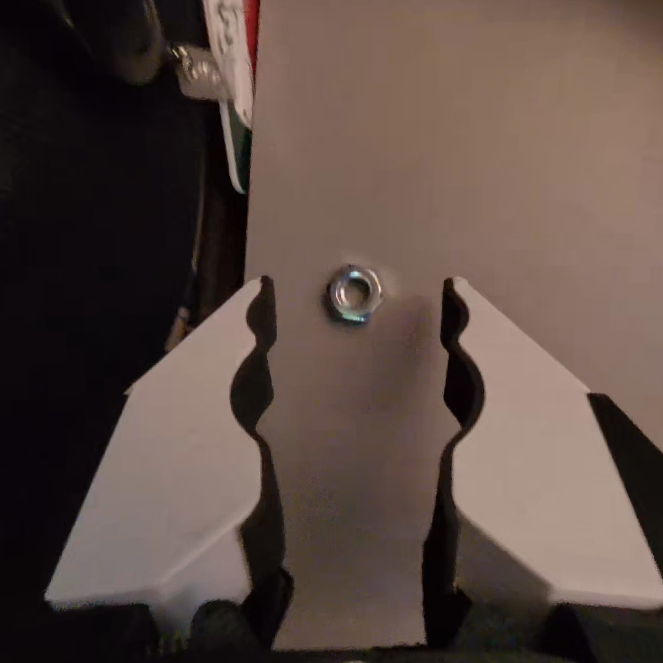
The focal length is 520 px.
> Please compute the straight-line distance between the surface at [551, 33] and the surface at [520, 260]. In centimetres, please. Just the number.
7
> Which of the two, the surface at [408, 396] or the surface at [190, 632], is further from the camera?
surface at [408, 396]
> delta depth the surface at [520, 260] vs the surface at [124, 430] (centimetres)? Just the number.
8
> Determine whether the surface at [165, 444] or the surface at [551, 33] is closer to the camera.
surface at [165, 444]
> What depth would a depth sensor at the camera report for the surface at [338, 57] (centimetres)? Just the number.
17
